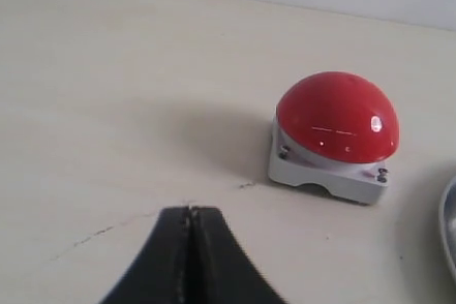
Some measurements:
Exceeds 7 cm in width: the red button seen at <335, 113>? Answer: Yep.
